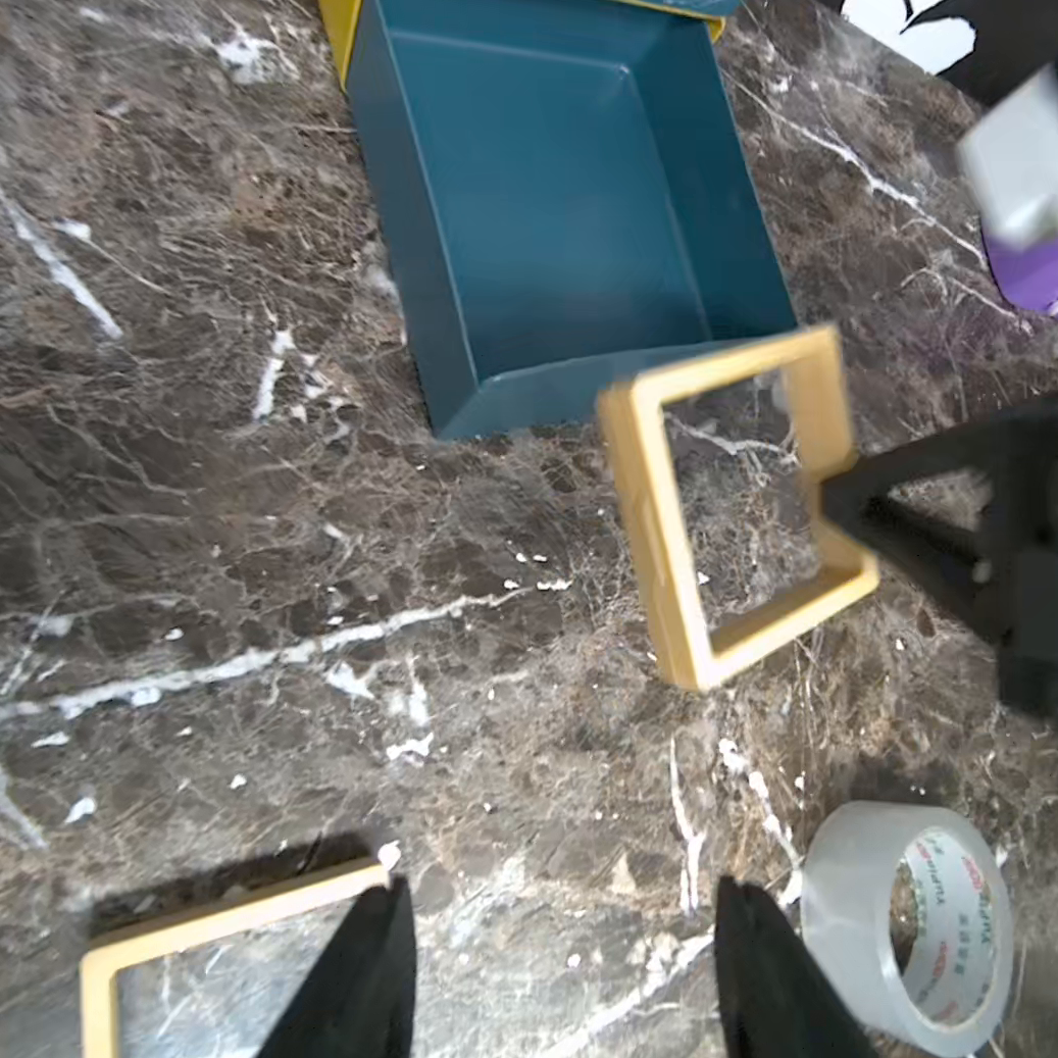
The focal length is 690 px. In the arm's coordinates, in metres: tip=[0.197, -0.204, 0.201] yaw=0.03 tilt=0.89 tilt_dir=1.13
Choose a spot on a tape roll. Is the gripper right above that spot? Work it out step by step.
Tape roll: at (935, 1001)
Spot straight below the gripper: (330, 815)
Gap right in the image ≈ 0.283 m
Gap up in the image ≈ -0.090 m
Image right, in the arm's axes = (cos(yaw), sin(yaw)) = (cos(0.03), sin(0.03)) = (1.000, 0.030)
Image up, in the arm's axes = (-sin(yaw), cos(yaw)) = (-0.030, 1.000)
Move = gap right × image right + gap up × image up = 0.283 × (1.000, 0.030) + (-0.090) × (-0.030, 1.000) = (0.286, -0.082) m
New position = tip + move = (0.197, -0.204) + (0.286, -0.082) = (0.483, -0.286) m
Length of the move = √(0.286² + (-0.082)²) = 0.298 m
Lined up (within 0.02 m)? 0.298 ≥ 0.02, so no
